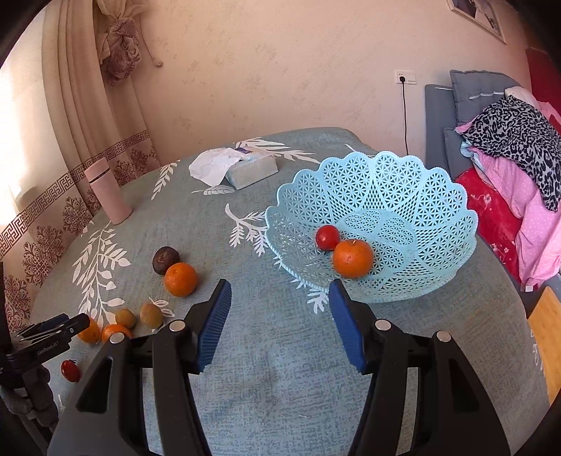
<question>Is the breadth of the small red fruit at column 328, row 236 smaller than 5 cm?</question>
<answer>Yes</answer>
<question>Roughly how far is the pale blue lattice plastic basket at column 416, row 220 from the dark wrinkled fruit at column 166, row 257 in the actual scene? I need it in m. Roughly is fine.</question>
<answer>0.31 m</answer>
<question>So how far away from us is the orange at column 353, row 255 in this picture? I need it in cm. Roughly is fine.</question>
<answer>18 cm</answer>
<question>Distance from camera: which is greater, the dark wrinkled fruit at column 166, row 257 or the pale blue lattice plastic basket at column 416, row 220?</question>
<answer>The dark wrinkled fruit</answer>
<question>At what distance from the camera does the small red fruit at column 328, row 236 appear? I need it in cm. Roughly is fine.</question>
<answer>22 cm</answer>
